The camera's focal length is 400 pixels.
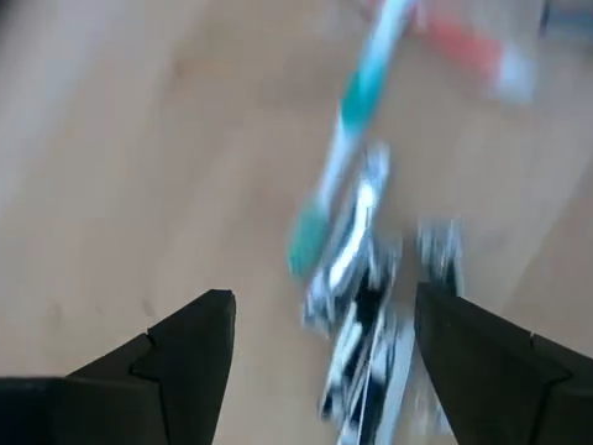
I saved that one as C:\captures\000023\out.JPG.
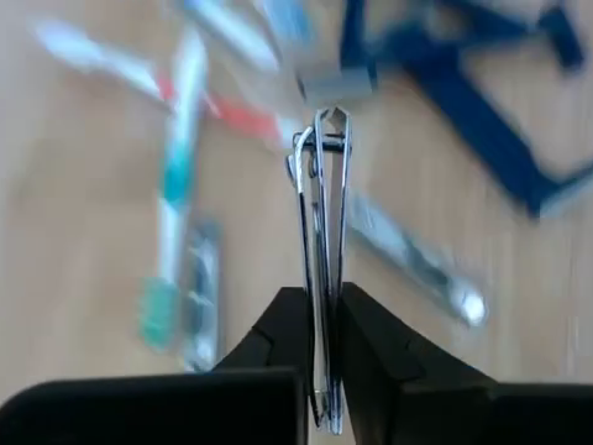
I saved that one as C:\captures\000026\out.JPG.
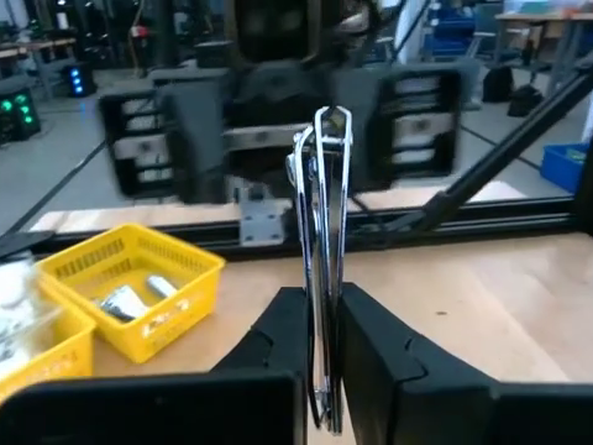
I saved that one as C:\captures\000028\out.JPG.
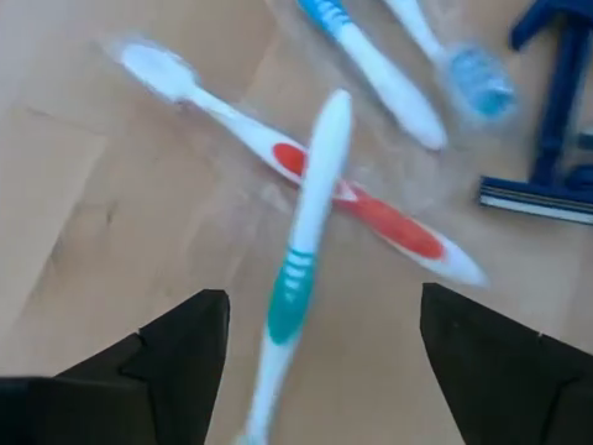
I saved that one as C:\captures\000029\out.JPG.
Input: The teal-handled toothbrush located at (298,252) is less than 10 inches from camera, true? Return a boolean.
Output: true
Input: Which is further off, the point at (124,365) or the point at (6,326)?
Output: the point at (6,326)
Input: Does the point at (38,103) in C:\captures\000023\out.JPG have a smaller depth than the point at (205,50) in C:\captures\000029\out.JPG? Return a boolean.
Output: false
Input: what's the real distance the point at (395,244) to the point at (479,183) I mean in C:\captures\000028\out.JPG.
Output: approx. 4.7 inches
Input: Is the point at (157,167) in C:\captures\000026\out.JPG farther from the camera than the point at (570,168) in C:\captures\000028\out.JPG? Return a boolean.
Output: false
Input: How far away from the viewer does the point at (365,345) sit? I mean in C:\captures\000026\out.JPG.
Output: approx. 2.9 inches
